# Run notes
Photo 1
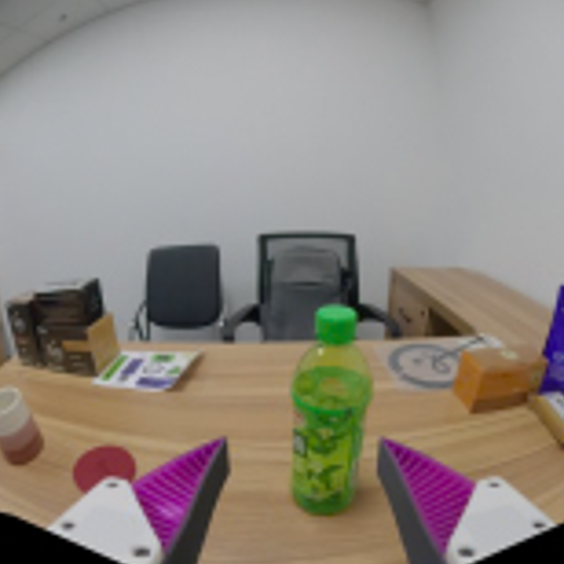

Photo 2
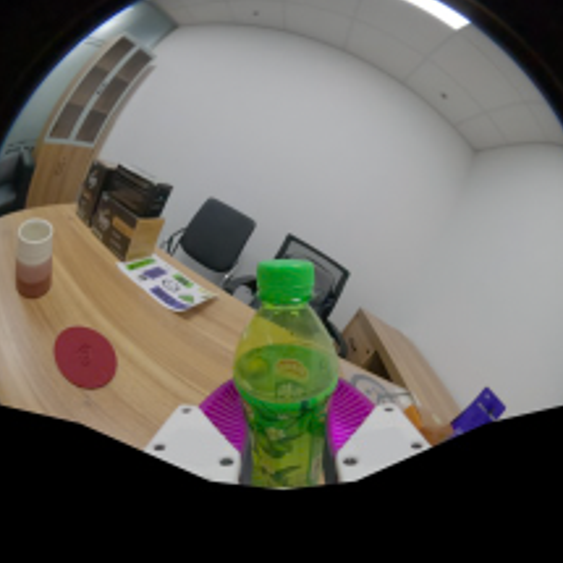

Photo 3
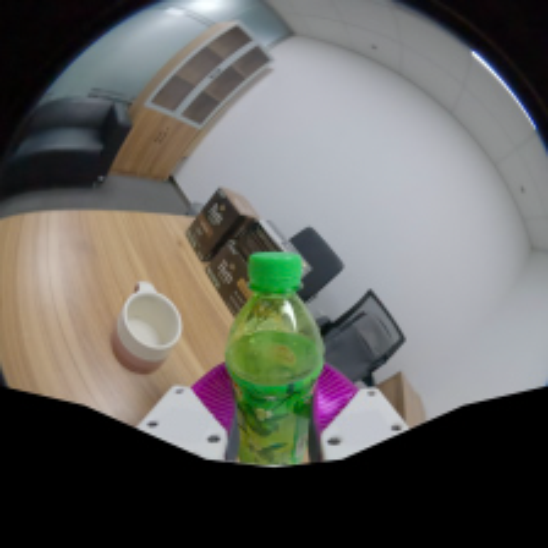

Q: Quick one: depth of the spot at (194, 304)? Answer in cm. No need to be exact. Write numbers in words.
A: thirty-six centimetres
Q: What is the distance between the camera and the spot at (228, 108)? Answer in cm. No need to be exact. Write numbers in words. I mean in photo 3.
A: one hundred seventy-two centimetres
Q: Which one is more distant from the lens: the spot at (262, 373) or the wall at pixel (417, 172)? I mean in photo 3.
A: the wall at pixel (417, 172)
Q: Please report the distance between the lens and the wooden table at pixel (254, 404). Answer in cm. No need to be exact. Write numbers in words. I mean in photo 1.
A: forty-three centimetres
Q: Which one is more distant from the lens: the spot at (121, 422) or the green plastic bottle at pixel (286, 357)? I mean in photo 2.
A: the spot at (121, 422)
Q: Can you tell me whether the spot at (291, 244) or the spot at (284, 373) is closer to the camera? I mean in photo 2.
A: the spot at (284, 373)
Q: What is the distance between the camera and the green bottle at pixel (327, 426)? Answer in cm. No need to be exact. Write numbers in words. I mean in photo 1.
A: twenty-one centimetres
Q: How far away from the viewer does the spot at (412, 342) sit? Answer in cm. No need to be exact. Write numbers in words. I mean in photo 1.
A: sixty-one centimetres
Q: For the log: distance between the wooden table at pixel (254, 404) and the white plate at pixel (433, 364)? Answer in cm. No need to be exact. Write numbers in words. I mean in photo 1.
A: thirty-three centimetres
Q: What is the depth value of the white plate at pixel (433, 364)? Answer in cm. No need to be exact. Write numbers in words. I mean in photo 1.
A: fifty-two centimetres
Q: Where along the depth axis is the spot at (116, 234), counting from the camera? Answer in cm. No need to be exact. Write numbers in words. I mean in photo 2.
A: thirty-five centimetres
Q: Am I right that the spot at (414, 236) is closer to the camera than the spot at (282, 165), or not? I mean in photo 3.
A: yes
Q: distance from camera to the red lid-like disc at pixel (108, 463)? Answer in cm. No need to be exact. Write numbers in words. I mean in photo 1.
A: twenty-nine centimetres
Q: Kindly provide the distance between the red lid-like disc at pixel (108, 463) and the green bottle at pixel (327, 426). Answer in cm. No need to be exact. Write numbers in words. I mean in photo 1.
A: twenty-eight centimetres
